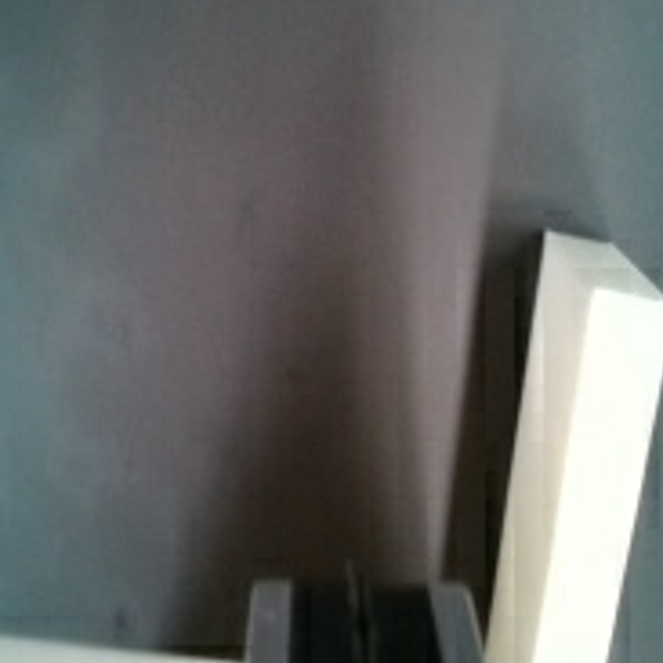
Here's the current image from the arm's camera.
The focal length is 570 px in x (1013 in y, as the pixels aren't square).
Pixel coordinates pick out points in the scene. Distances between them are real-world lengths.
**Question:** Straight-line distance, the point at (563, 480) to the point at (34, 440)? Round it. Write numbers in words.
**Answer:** Fifteen centimetres.

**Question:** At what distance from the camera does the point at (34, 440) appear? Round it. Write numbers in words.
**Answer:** Seventeen centimetres.

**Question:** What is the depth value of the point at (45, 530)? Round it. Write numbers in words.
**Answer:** Eighteen centimetres.

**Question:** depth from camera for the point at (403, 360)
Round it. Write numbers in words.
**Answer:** Seventeen centimetres.

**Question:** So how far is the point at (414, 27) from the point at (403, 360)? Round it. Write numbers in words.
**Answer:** Five centimetres.

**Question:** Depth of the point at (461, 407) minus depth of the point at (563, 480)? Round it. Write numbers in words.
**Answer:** Three centimetres.

